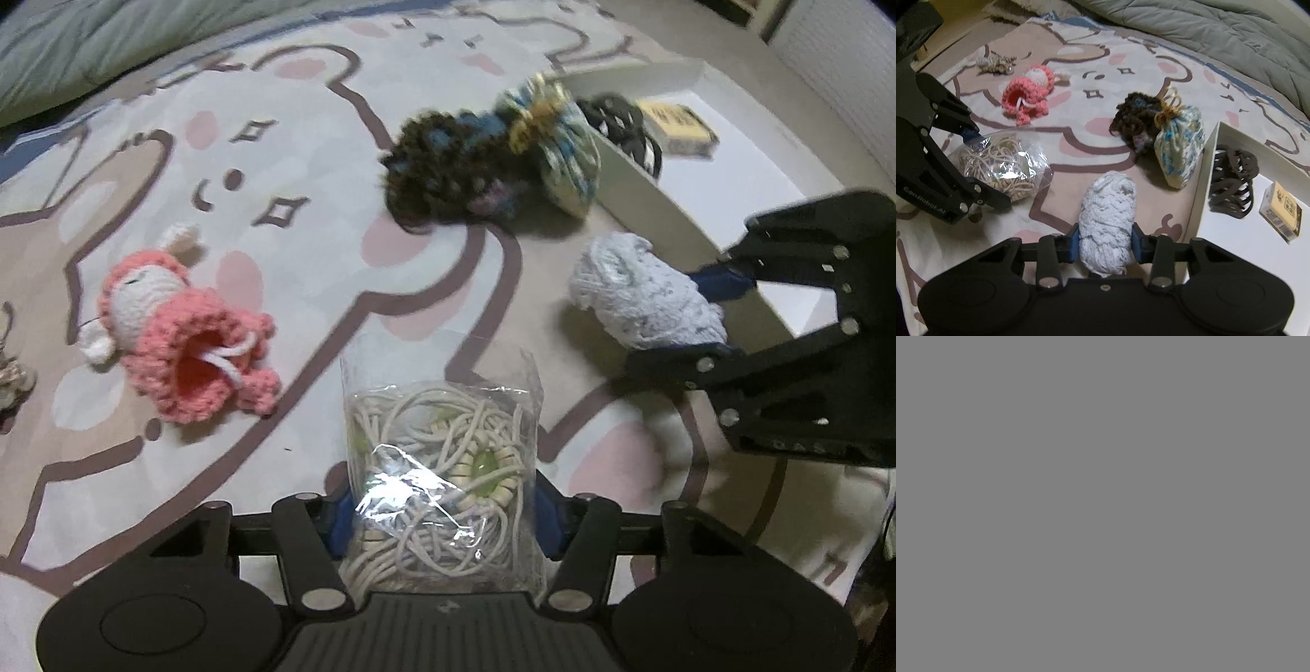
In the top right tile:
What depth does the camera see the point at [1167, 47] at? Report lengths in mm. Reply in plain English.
The distance from the camera to the point at [1167, 47] is 406 millimetres.
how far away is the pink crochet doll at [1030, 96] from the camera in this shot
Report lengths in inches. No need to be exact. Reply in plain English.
Along the camera's viewing axis, the pink crochet doll at [1030, 96] is 9 inches out.
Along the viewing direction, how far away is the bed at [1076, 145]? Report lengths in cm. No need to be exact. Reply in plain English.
The range from the camera to the bed at [1076, 145] is 23 centimetres.
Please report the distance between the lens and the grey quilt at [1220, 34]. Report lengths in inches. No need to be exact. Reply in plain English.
The camera is separated from the grey quilt at [1220, 34] by 16 inches.
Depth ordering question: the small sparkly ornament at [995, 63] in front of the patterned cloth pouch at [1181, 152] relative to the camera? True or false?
false
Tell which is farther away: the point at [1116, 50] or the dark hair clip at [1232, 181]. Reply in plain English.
In terms of distance to the camera, between the point at [1116, 50] and the dark hair clip at [1232, 181] the larger belongs to the point at [1116, 50].
